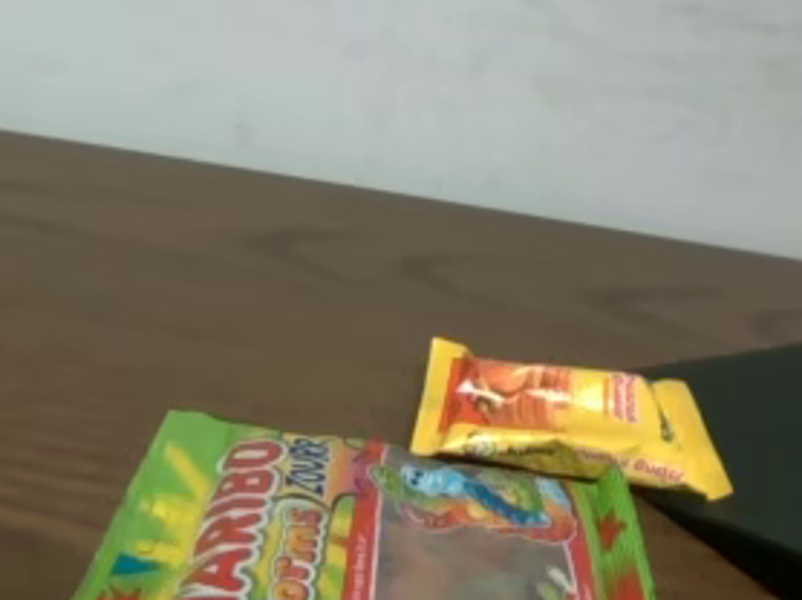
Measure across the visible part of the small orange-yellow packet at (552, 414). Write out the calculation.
Real span ≈ 12.1 cm
Endpoints: (421, 395), (706, 438)
Span in the image = √((706 - 421)² + (438 - 395)²) = 288 px
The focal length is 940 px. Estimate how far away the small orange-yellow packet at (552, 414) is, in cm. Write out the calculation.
Distance = focal length × real span / span in the image = 940 × 12.1 / 288 = 39.5 cm
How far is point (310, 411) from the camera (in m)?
0.404
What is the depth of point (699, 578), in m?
0.350
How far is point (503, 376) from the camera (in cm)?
39.9
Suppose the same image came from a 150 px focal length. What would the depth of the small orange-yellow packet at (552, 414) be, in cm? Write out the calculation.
Distance = focal length × real span / span in the image = 150 × 12.1 / 288 = 6.3 cm
